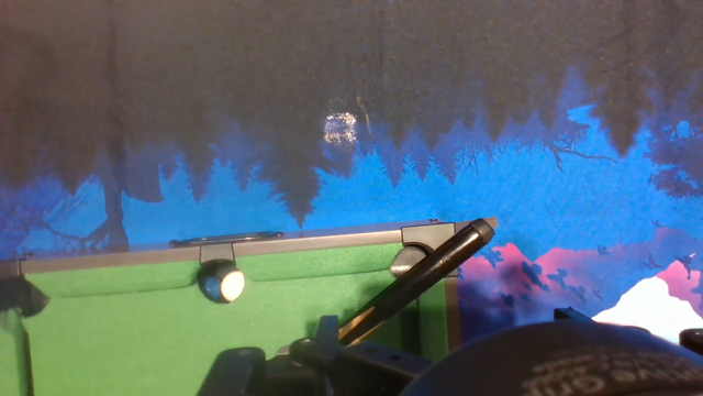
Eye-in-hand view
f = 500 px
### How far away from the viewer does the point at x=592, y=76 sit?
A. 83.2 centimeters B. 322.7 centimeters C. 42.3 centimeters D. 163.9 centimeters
C.

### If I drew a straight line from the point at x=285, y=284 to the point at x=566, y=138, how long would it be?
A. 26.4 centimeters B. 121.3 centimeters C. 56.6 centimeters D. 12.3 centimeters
A.

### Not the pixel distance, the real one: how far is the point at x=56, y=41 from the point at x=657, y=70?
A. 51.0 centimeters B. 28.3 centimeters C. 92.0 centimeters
A.

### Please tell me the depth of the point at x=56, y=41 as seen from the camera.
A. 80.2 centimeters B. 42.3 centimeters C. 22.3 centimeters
B.

